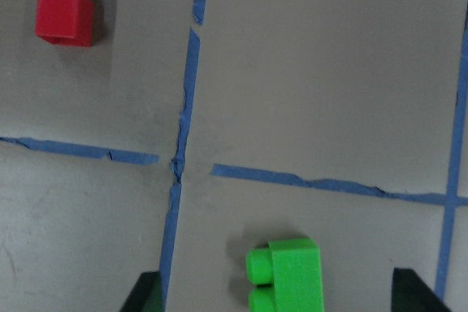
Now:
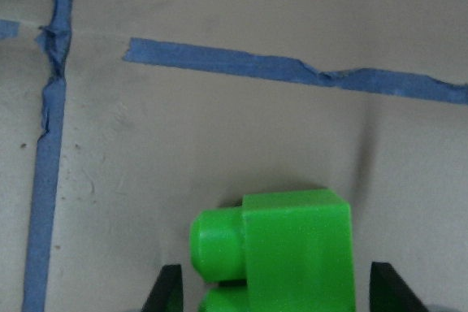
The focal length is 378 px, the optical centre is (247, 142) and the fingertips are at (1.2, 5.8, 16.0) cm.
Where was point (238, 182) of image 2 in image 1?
[265, 235]
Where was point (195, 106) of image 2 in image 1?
[245, 197]
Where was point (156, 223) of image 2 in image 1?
[224, 255]
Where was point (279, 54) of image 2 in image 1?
[285, 172]
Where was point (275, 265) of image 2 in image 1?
[287, 277]
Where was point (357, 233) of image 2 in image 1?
[323, 260]
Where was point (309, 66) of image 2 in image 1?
[300, 177]
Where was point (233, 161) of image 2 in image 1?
[263, 224]
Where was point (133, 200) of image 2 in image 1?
[213, 243]
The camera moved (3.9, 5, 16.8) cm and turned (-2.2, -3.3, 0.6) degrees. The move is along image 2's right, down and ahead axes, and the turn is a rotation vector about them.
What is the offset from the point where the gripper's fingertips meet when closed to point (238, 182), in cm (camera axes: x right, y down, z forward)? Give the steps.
In image 1: (265, 235)
Lens distortion: small
Without the rotation = (265, 235) rotated by (2.2, 3.3, -0.6) degrees = (288, 220)
Disparity in x = 288 - 238 = 50 px
Pixels from centre = 288 - 247 = 41 px
Depth = (focal length × move right - pixels from centre × move ahead) / disparity = (378 × 3.9 - 41 × 16.8) / 50 = (1474.2 - 688.8) / 50 = 785.4 / 50 = 15.7 cm
Right of the camera = (x - centre x) × depth / focal length = (238 - 247) × 15.7 / 378 = -0.4 cm
Down from the camera = (y - centre y) × depth / focal length = (182 - 142) × 15.7 / 378 = 1.7 cm
From the fingertips = (right, down, depth) - fingertips = (-0.4, 1.7, 15.7) - (1.2, 5.8, 16.0) = (-1.6, -4.1, -0.3) cm
Between the fingers? no
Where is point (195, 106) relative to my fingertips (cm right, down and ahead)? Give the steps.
In image 1: (245, 197)
Lens distortion: small
Without the rotation = (245, 197) rotated by (2.2, 3.3, -0.6) degrees = (267, 182)
Disparity in y = 182 - 106 = 76 px
Pixels from centre = 182 - 142 = 40 px
Depth = (focal length × move down - pixels from centre × move ahead) / disparity = (378 × 5 - 40 × 16.8) / 76 = (1890 - 672) / 76 = 1218 / 76 = 16.0 cm
Right of the camera = (x - centre x) × depth / focal length = (195 - 247) × 16.0 / 378 = -2.2 cm
Down from the camera = (y - centre y) × depth / focal length = (106 - 142) × 16.0 / 378 = -1.5 cm
From the fingertips = (right, down, depth) - fingertips = (-2.2, -1.5, 16.0) - (1.2, 5.8, 16.0) = (-3.4, -7.3, 0.0) cm
Between the fingers? no
